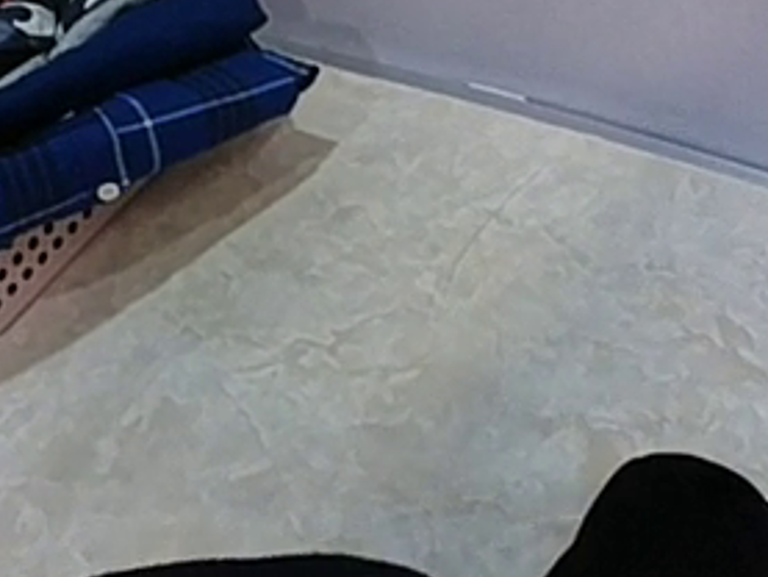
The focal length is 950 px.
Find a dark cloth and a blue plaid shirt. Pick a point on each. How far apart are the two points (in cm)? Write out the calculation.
Dark cloth: pixel (176, 34), depth ≈ 56.6 cm
Blue plaid shirt: pixel (167, 120), depth ≈ 53.5 cm
Gap across the image ≈ 5.7 cm
Depth gap = 56.6 - 53.5 = 3.1 cm
Straight-line distance = √(gap across the image² + depth gap²) = √(5.7² + 3.1²) = 6.5 cm
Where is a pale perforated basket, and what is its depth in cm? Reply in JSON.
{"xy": [1, 284], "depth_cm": 58.3}
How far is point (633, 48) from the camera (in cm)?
55.8
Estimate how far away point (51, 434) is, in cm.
53.5
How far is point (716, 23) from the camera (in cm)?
50.5
